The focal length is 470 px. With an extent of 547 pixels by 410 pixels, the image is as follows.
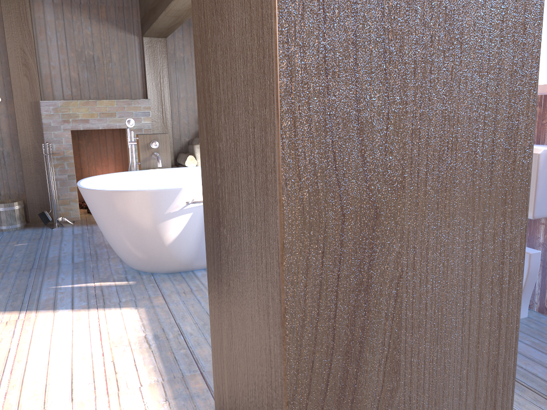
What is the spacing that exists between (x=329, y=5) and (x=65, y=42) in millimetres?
5514

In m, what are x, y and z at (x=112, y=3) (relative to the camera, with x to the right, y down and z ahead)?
(-1.77, -2.22, 5.21)

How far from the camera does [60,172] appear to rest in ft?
16.7

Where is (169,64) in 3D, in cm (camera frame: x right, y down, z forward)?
(-122, -164, 554)

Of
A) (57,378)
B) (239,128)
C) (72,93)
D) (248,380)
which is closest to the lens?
(239,128)

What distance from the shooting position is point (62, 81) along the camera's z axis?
16.9ft

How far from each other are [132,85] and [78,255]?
236 centimetres

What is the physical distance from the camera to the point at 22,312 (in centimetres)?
279

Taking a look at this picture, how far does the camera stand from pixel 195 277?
130 inches

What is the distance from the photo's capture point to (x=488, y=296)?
45 cm

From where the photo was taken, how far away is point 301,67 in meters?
0.34

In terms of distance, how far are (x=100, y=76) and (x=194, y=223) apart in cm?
295

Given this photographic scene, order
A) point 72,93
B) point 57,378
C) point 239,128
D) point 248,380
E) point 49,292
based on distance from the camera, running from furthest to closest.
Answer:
point 72,93 → point 49,292 → point 57,378 → point 248,380 → point 239,128

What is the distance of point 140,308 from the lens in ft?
9.16

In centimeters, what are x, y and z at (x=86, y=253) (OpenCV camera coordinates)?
(-156, 41, 395)

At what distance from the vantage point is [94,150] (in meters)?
6.48

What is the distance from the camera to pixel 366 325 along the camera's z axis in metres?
0.40

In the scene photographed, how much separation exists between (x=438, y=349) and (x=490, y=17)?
293 millimetres

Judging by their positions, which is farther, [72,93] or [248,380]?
[72,93]

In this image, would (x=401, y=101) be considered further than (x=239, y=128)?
No

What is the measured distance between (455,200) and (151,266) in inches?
122

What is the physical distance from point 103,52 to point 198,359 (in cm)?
419

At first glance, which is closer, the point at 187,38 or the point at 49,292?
the point at 49,292
